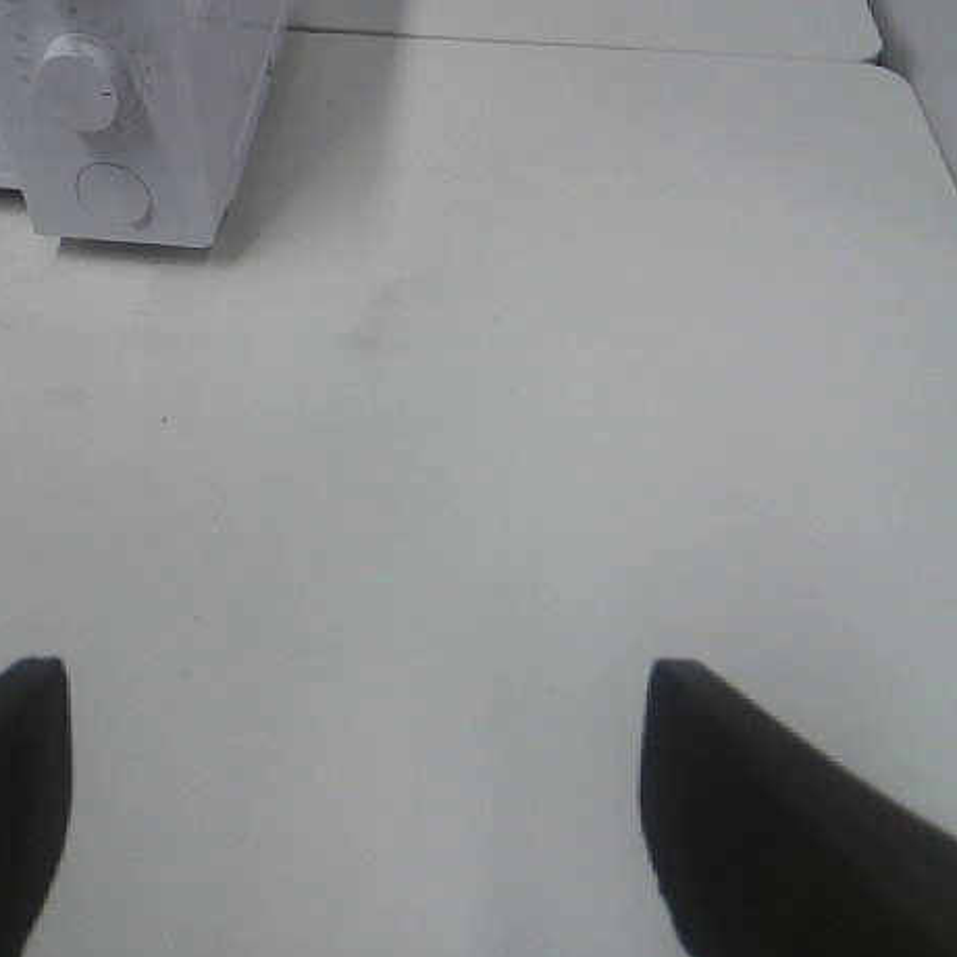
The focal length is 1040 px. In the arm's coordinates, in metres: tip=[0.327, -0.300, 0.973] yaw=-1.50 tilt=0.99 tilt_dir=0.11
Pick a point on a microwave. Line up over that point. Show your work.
Microwave: at (107, 109)
Where the gripper would land: below the image
Error right in the image ≈ -0.110 m
Error up in the image ≈ 0.337 m
Image right, in the arm's axes = (cos(yaw), sin(yaw)) = (cos(-1.50), sin(-1.50)) = (0.071, -0.997)
Image up, in the arm's axes = (-sin(yaw), cos(yaw)) = (0.997, 0.071)
Move = error right × image right + error up × image up = -0.110 × (0.071, -0.997) + 0.337 × (0.997, 0.071) = (0.328, 0.134) m
New position = tip + move = (0.327, -0.300) + (0.328, 0.134) = (0.655, -0.166) m
Distance to move = √(0.328² + 0.134²) = 0.354 m
Lined up to begin with (within 0.02 m)? 0.354 ≥ 0.02, so no
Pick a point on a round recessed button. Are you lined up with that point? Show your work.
Round recessed button: at (113, 192)
Where the gripper would land: below the image
Error right in the image ≈ -0.123 m
Error up in the image ≈ 0.352 m
Image right, in the arm's axes = (cos(yaw), sin(yaw)) = (cos(-1.50), sin(-1.50)) = (0.071, -0.997)
Image up, in the arm's axes = (-sin(yaw), cos(yaw)) = (0.997, 0.071)
Move = error right × image right + error up × image up = -0.123 × (0.071, -0.997) + 0.352 × (0.997, 0.071) = (0.342, 0.148) m
New position = tip + move = (0.327, -0.300) + (0.342, 0.148) = (0.669, -0.152) m
Distance to move = √(0.342² + 0.148²) = 0.373 m
Lined up (within 0.02 m)? 0.373 ≥ 0.02, so no
